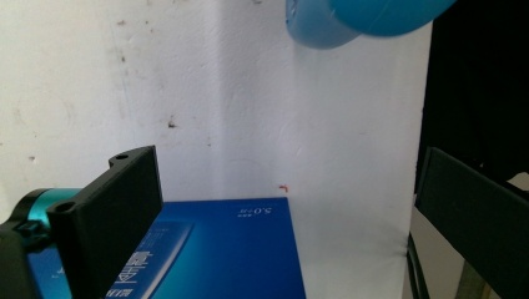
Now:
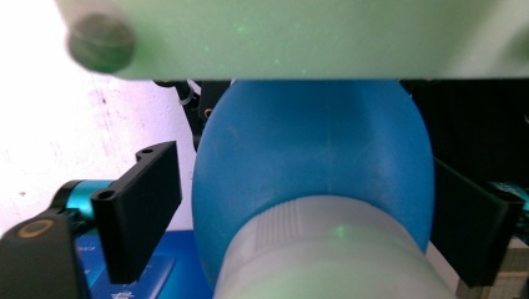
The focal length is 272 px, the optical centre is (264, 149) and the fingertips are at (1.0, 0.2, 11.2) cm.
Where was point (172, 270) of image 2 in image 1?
[189, 237]
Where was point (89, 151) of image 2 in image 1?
[104, 113]
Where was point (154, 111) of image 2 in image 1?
[174, 71]
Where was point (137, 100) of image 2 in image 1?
[158, 59]
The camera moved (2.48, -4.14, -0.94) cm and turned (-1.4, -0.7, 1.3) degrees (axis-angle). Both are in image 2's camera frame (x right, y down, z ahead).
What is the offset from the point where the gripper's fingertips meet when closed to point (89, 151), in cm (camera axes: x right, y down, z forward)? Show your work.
Match in image 1: (104, 113)
Lens distortion: small
With the camera's turn undone = (104, 113) rotated by (1.4, 0.7, -1.3) degrees = (107, 110)
Shift in y = 110 − 151 = -41 px
Pixels from centre = 110 − 149 = -39 px
Depth = (focal length × move down − pixels from centre × move ahead) / shift = (272 × (-4.14) − (-39) × (-0.94)) / (-41) = (-1126.08 − 36.66) / (-41) = -1162.74 / (-41) = 28.4 cm
Right of the camera ≈ -18.5 cm
Down from the camera ≈ 0.2 cm
From the fingertips = (right, down, depth) − fingertips = (-18.5, 0.2, 28.4) − (1.0, 0.2, 11.2) = (-19.5, 0.0, 17.2) cm
Between the fingers? no
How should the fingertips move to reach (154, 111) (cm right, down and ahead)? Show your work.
Match in image 1: (174, 71)
Lens distortion: small
With the camera's turn undone = (174, 71) rotated by (1.4, 0.7, -1.3) degrees = (175, 66)
Shift in y = 66 − 111 = -45 px
Pixels from centre = 66 − 149 = -83 px
Depth = (focal length × move down − pixels from centre × move ahead) / shift = (272 × (-4.14) − (-83) × (-0.94)) / (-45) = (-1126.08 − 78.02) / (-45) = -1204.1 / (-45) = 26.8 cm
Right of the camera = (x − centre x) × depth / focal length = (154 − 264) × 26.8 / 272 = -10.8 cm
Down from the camera = (y − centre y) × depth / focal length = (111 − 149) × 26.8 / 272 = -3.7 cm
From the fingertips = (right, down, depth) − fingertips = (-10.8, -3.7, 26.8) − (1.0, 0.2, 11.2) = (-11.8, -3.9, 15.6) cm
Between the fingers? no
